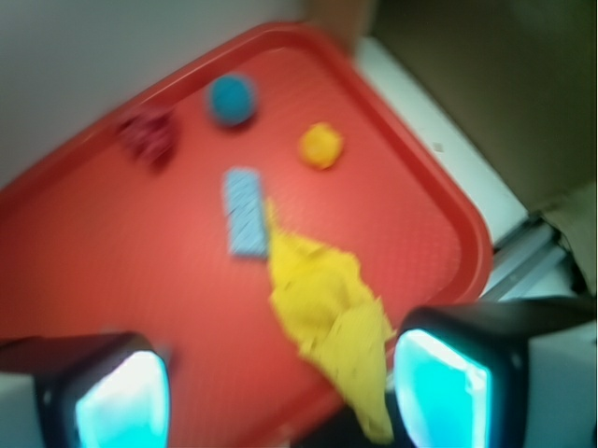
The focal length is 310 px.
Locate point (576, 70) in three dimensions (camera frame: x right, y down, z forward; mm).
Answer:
(181, -98, 165)

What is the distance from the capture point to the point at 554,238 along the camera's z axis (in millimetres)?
244

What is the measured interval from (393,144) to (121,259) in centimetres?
24.8

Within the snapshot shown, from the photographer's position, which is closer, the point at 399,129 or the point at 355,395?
the point at 355,395

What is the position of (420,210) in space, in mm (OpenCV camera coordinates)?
(113, -15, 252)

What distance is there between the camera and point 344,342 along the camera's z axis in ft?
0.606

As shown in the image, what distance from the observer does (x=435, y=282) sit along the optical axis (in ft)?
0.786

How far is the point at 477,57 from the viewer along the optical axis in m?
0.221

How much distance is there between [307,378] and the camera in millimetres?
226

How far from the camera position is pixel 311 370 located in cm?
22.7

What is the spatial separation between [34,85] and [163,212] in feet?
0.452

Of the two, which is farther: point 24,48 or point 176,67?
point 176,67

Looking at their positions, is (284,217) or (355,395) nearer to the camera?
(355,395)

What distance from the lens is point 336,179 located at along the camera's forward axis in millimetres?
260

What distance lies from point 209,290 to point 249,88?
170 mm

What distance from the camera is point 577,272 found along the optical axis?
0.237m

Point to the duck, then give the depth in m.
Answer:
(320,146), 0.251 m

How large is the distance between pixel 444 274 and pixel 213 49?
282 mm
